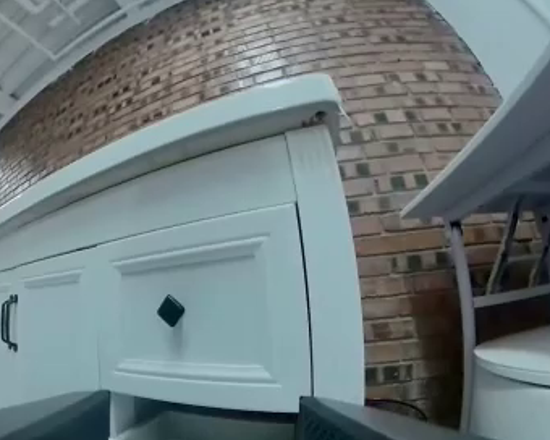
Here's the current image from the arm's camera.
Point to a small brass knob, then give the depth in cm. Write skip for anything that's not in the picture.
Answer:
skip
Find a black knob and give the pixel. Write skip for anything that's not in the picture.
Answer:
169,311
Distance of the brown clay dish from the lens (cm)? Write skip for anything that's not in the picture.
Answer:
skip
